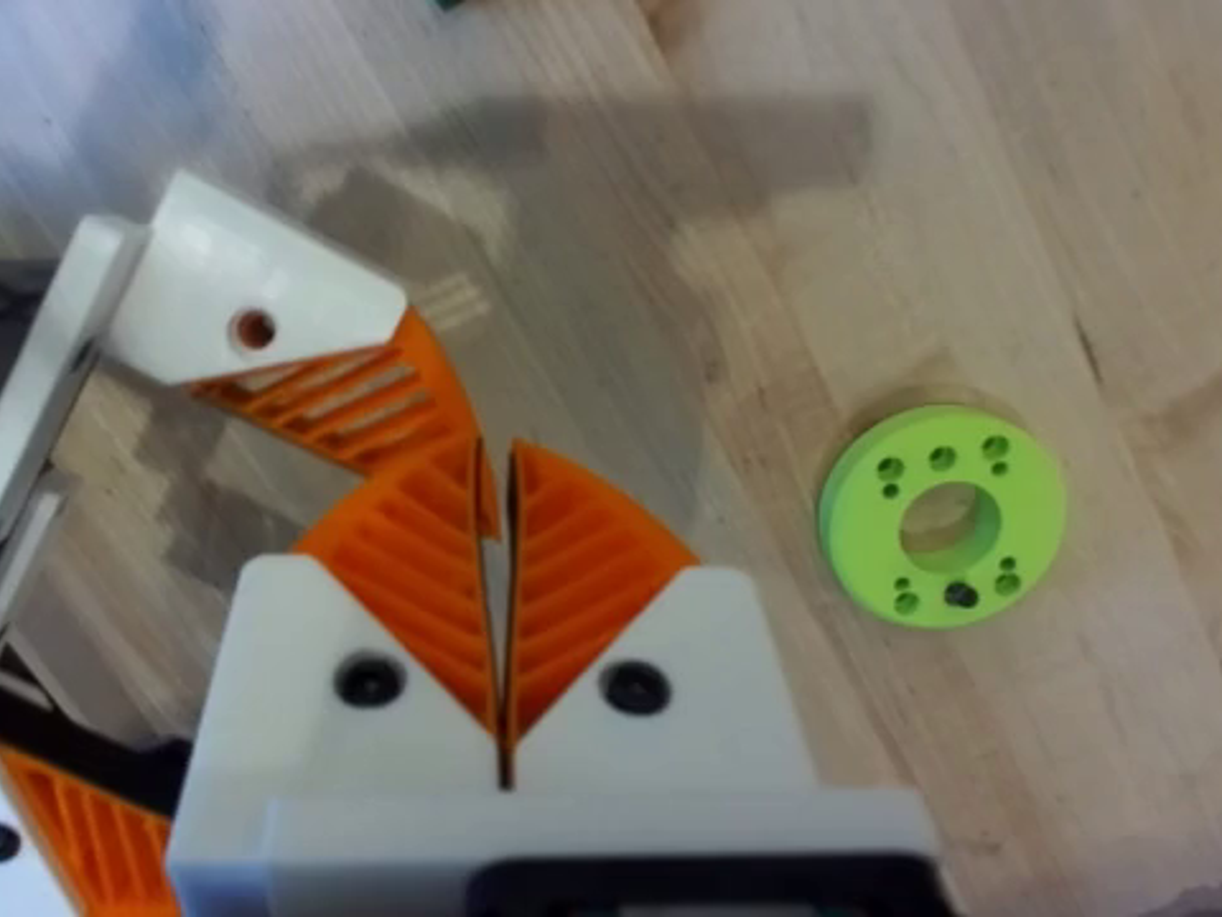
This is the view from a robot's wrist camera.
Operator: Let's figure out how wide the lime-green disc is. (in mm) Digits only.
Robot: 90
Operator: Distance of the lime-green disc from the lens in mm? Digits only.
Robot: 359
